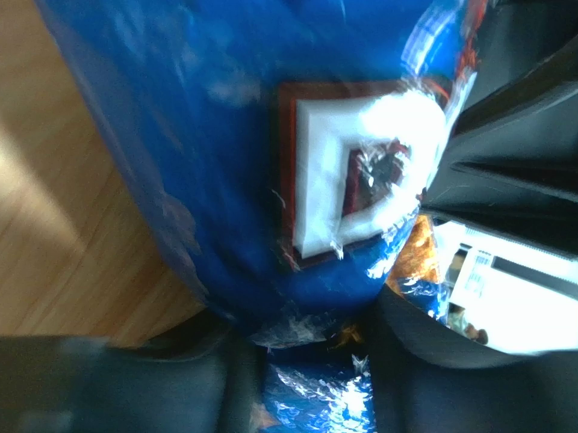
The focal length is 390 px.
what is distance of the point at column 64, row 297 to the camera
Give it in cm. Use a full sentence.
In camera coordinates, the point at column 64, row 297 has a depth of 8.4cm.
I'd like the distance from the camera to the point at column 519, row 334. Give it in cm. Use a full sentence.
The distance from the camera to the point at column 519, row 334 is 283.5cm.
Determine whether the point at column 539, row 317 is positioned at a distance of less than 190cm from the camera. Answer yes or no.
no
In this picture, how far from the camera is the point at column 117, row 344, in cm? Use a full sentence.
From the lens, the point at column 117, row 344 is about 10.1cm away.
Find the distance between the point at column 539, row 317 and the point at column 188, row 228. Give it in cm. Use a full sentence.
As the crow flies, the point at column 539, row 317 to the point at column 188, row 228 is 341.8cm.
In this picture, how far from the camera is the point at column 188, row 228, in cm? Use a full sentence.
The camera's distance to the point at column 188, row 228 comes out to 7.7cm.
